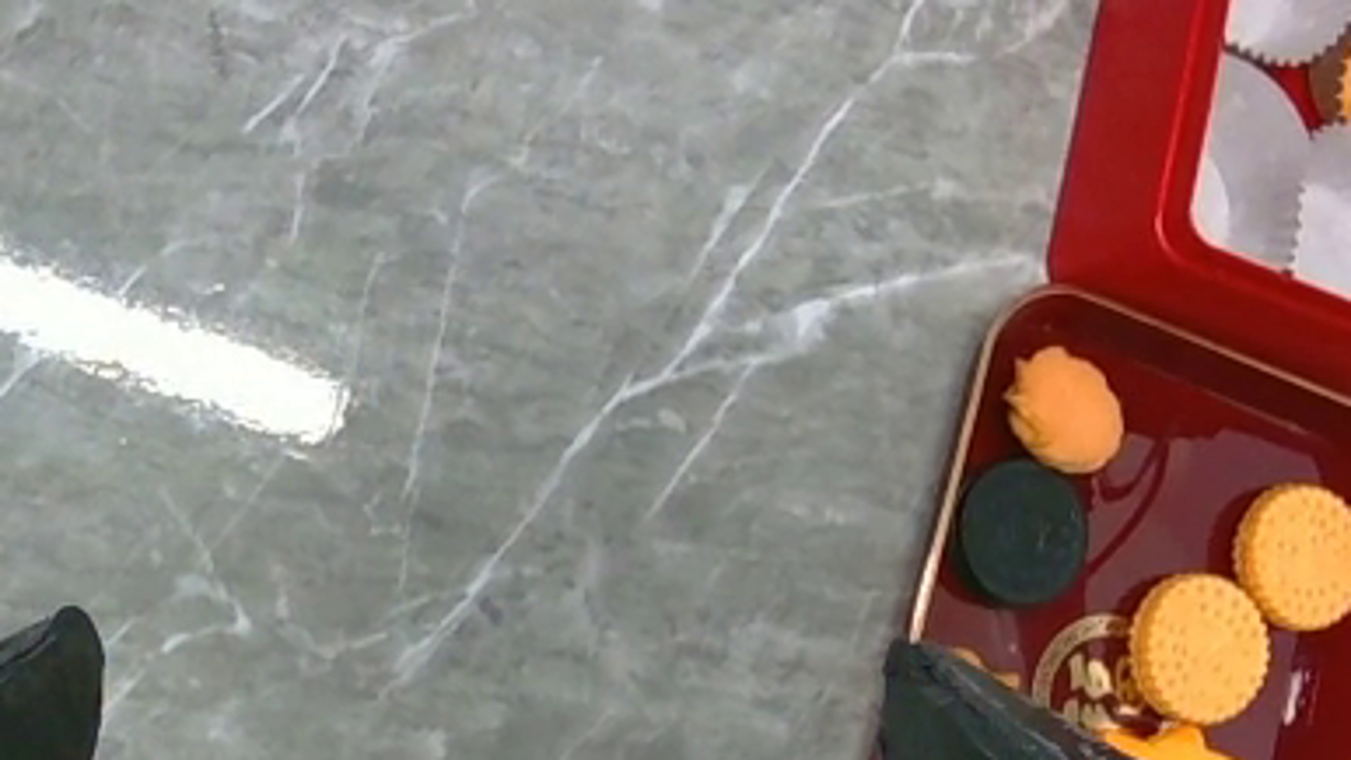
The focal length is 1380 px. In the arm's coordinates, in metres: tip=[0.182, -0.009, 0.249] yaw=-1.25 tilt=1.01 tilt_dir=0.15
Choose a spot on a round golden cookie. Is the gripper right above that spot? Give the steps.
Round golden cookie: at (1303, 558)
Spot straight below the gripper: (298, 653)
Gap right in the image ≈ 0.322 m
Gap up in the image ≈ 0.034 m
Image right, in the arm's axes = (cos(yaw), sin(yaw)) = (cos(-1.25), sin(-1.25)) = (0.315, -0.949)
Image up, in the arm's axes = (-sin(yaw), cos(yaw)) = (0.949, 0.315)
Move = gap right · image right + gap up · image up = 0.322 · (0.315, -0.949) + 0.034 · (0.949, 0.315) = (0.134, -0.295) m
Goal = tip + move = (0.182, -0.009) + (0.134, -0.295) = (0.316, -0.304) m
Distance to move = √(0.134² + (-0.295)²) = 0.324 m
Lined up (within 0.02 m)? 0.324 ≥ 0.02, so no
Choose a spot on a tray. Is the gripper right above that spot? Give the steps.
Tray: at (1226, 429)
Spot straight below the gripper: (298, 653)
Gap right in the image ≈ 0.304 m
Gap up in the image ≈ 0.077 m
Image right, in the arm's axes = (cos(yaw), sin(yaw)) = (cos(-1.25), sin(-1.25)) = (0.315, -0.949)
Image up, in the arm's axes = (-sin(yaw), cos(yaw)) = (0.949, 0.315)
Move = gap right · image right + gap up · image up = 0.304 · (0.315, -0.949) + 0.077 · (0.949, 0.315) = (0.169, -0.264) m
Goal = tip + move = (0.182, -0.009) + (0.169, -0.264) = (0.351, -0.273) m
Distance to move = √(0.169² + (-0.264)²) = 0.313 m
Lined up (within 0.02 m)? 0.313 ≥ 0.02, so no
